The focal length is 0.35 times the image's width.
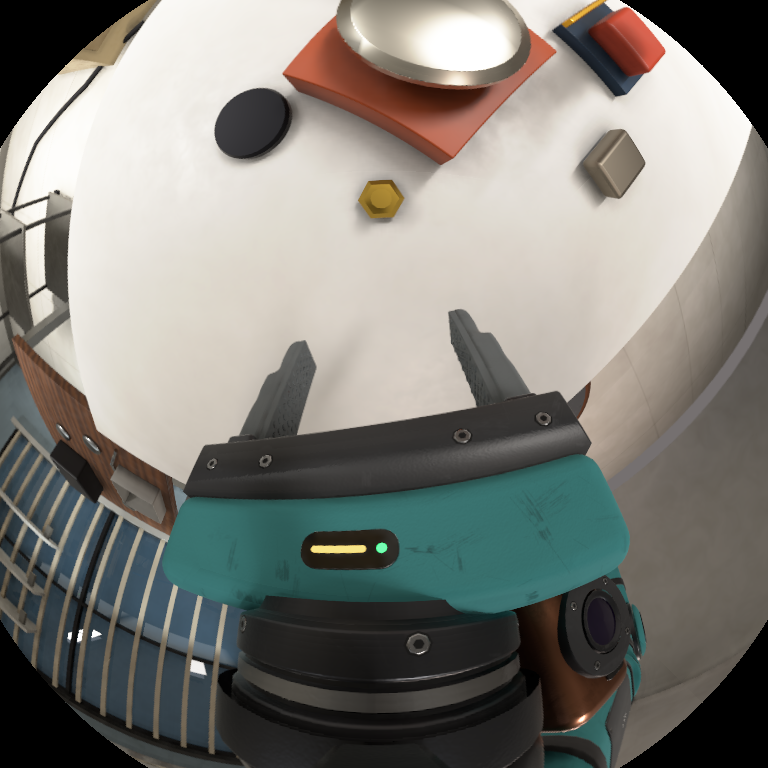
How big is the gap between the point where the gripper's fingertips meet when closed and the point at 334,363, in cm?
23.0

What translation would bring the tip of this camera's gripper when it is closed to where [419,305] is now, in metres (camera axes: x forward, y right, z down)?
(0.169, 0.046, -0.071)

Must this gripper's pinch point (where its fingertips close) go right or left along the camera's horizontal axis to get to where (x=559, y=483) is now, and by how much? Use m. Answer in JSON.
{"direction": "right", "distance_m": 0.038}

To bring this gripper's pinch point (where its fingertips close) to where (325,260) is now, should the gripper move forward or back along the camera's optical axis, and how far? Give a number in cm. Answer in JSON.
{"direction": "forward", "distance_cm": 13.2}

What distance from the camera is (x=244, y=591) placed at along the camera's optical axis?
3.8cm

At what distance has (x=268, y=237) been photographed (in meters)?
0.261

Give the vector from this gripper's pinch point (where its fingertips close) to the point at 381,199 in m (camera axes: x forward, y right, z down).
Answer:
(0.061, 0.001, -0.146)

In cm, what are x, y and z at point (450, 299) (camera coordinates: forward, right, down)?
(31.4, 8.1, -10.3)

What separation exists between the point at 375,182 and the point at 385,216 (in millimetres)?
38

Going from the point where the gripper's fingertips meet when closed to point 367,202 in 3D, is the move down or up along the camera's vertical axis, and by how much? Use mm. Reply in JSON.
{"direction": "up", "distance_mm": 156}

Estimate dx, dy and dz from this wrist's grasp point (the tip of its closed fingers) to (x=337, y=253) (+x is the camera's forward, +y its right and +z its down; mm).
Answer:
(128, -49, -122)

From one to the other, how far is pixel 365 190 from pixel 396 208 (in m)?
0.037

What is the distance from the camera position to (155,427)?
0.467 m

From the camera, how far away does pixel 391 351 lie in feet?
1.181

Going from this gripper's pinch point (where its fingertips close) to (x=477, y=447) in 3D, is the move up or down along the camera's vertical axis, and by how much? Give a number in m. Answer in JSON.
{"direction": "down", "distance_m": 0.039}

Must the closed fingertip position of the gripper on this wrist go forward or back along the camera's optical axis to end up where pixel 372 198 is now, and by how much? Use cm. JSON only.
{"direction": "forward", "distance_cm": 6.0}

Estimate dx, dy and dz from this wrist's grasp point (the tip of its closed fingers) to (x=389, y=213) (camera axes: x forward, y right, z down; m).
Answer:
(0.086, 0.009, -0.147)

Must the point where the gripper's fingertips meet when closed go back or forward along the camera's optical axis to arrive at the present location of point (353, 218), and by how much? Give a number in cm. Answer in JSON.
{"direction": "forward", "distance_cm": 10.3}

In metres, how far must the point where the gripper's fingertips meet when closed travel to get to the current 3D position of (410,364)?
0.226

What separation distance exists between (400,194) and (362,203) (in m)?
0.039
